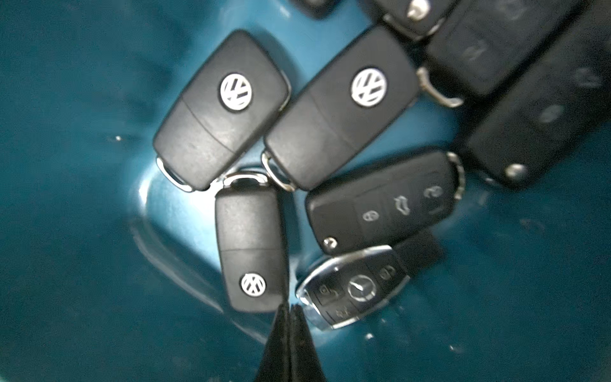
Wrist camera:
Looking through the camera, pixel (160,260) is about 114 mm away.
Pixel (95,48) and pixel (155,52) sit about 18 mm from each other.
Pixel (263,98) has a depth from the camera of 82 mm.
The distance from the camera to pixel (229,115) is 85 mm.
The estimated depth of pixel (240,352) from the camera is 114 mm.
Pixel (127,262) is at a depth of 103 mm.
The camera sees pixel (95,48) at a depth of 62 mm.
